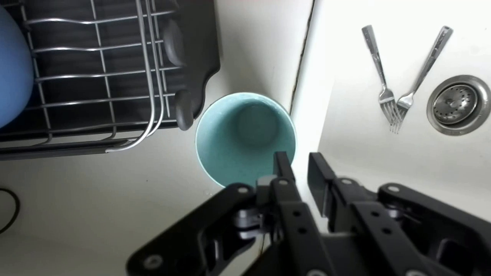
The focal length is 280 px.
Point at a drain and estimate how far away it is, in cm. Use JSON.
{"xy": [455, 105], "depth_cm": 53.3}
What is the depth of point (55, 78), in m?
0.327
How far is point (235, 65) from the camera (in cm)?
36.7
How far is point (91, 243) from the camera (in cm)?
44.0
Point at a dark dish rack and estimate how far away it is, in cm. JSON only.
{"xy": [198, 42], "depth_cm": 35.0}
